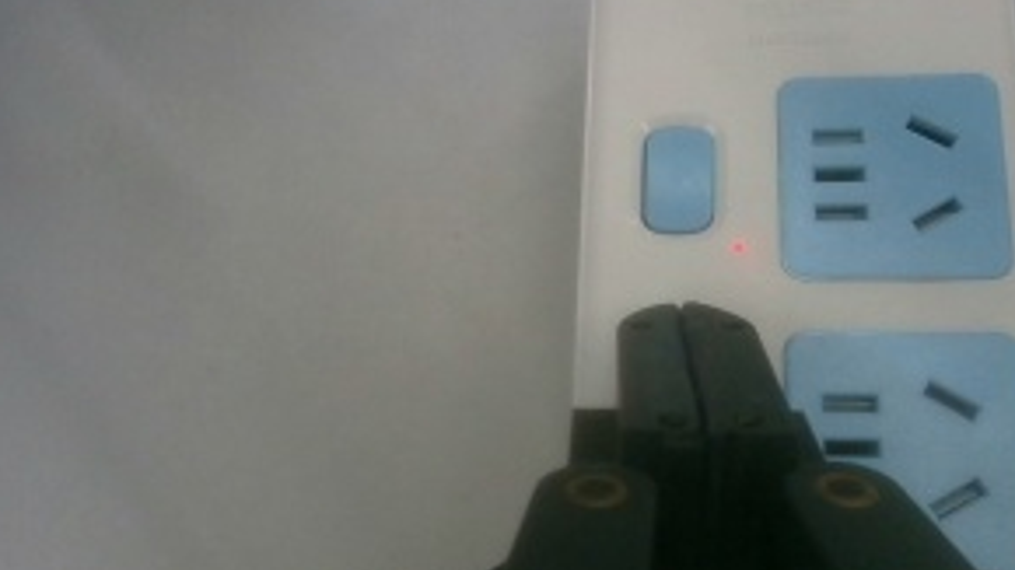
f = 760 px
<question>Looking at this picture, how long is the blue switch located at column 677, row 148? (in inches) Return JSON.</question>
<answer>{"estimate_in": 0.7}</answer>
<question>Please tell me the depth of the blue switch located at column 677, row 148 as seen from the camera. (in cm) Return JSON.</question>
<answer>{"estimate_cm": 12.1}</answer>
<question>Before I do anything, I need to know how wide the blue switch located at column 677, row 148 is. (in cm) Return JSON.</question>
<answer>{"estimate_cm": 1.1}</answer>
